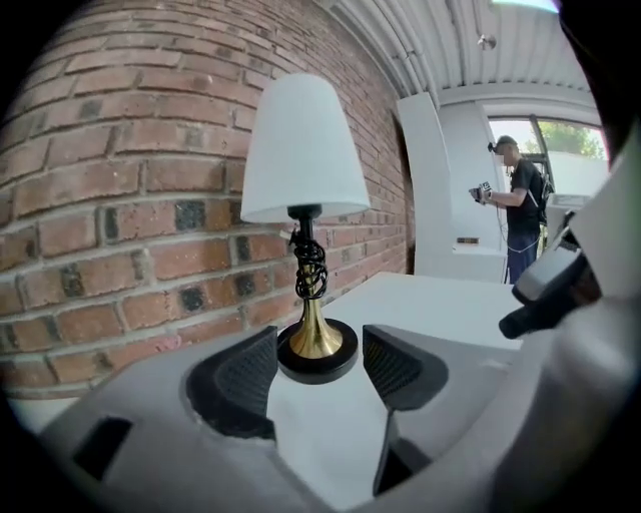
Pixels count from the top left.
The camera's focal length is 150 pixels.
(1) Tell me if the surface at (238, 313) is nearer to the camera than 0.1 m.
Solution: Nope.
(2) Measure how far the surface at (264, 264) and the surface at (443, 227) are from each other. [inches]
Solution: Somewhere around 41.3 in.
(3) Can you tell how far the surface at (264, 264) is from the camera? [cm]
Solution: Close to 25.7 cm.
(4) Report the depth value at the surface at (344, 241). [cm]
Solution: 42.9 cm.
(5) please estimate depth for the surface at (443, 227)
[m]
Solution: Estimated at 0.808 m.
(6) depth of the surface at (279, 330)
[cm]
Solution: Roughly 28.2 cm from the viewpoint.
